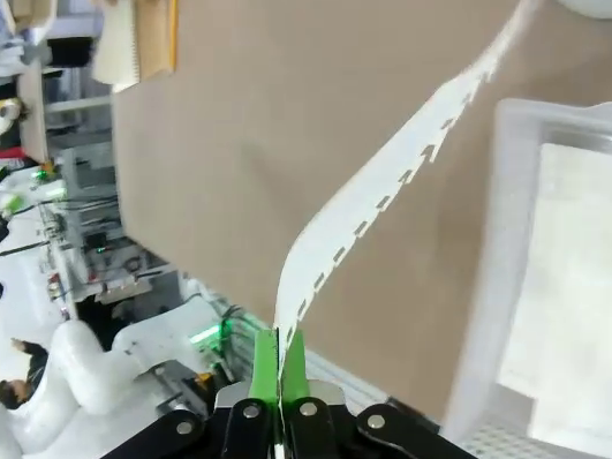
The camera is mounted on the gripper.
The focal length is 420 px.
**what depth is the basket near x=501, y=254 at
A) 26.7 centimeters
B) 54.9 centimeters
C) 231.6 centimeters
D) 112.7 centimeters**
A

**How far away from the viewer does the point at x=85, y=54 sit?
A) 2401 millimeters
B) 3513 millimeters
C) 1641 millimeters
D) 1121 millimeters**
B

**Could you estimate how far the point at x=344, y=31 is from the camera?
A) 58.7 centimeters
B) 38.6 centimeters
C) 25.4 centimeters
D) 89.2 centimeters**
B

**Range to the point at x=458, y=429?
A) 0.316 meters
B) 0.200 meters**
A

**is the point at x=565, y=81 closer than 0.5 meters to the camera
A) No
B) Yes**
B

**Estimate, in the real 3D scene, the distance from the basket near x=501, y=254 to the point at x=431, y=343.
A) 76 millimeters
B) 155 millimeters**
B

